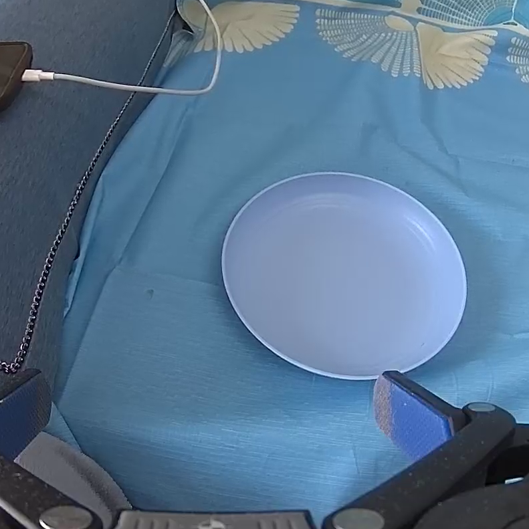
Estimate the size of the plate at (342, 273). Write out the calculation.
True size ~ 20.0 cm
Edges: (233, 220), (455, 331)
Size in the image = sqrt((455 - 233)**2 + (331 - 220)**2) = 248 px
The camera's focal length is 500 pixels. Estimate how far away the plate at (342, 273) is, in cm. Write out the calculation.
Depth = focal length * true size / size in the image = 500 * 20.0 / 248 = 40.3 cm
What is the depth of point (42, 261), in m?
0.367
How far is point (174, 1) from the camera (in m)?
0.612
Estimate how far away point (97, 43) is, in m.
0.430
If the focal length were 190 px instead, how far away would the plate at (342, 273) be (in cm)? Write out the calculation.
Depth = focal length * true size / size in the image = 190 * 20.0 / 248 = 15.3 cm
